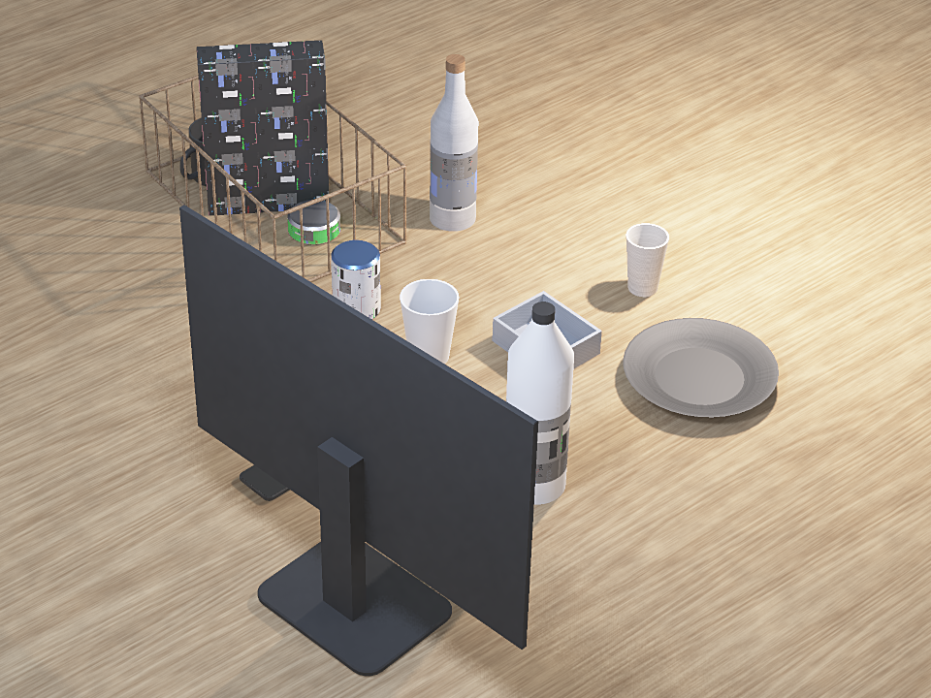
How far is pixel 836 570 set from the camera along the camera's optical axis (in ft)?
9.12

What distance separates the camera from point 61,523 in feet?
9.26

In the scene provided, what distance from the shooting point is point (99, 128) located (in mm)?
3577

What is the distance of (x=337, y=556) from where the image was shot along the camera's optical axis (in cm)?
262.8

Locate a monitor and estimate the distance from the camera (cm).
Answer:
(362,457), 252.3 cm

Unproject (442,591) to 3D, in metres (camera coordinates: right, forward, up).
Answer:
(-0.028, 2.541, -0.298)

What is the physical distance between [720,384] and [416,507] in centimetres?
73.6

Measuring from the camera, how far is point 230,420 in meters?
2.71

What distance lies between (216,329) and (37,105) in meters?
1.17

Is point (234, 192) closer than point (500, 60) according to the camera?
Yes

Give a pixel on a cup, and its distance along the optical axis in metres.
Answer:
[645, 258], 3.180 metres

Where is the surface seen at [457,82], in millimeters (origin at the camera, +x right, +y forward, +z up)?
(-13, 3212, 413)

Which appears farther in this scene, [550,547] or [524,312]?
[524,312]

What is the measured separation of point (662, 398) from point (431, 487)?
2.210ft

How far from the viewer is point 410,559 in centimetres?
255.9

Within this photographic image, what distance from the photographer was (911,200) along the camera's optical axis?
3.46 meters

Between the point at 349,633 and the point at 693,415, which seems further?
the point at 693,415

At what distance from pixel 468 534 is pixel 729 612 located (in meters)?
0.46

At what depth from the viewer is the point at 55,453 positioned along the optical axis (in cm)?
293.2
